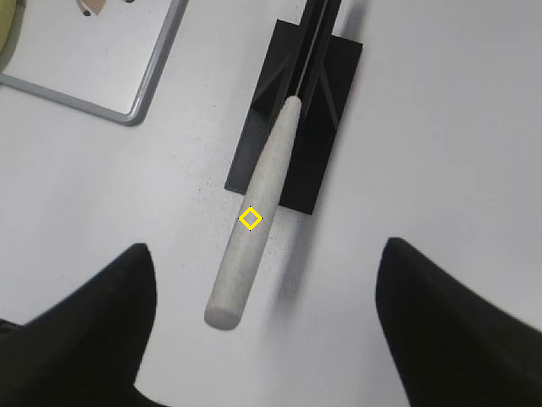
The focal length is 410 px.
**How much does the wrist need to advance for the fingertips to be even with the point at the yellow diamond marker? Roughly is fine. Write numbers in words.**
Eight centimetres.

